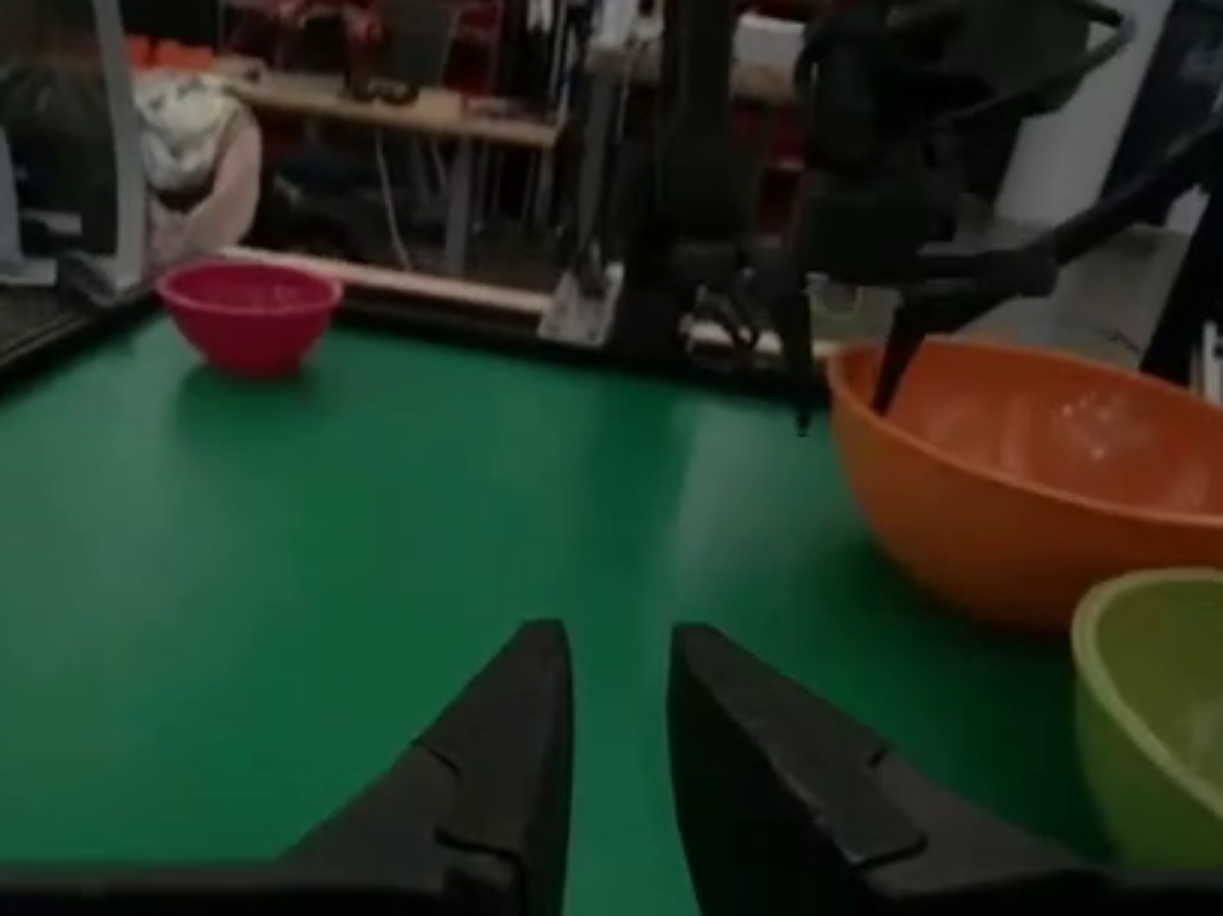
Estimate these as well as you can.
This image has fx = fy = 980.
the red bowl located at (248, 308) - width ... 0.094 metres
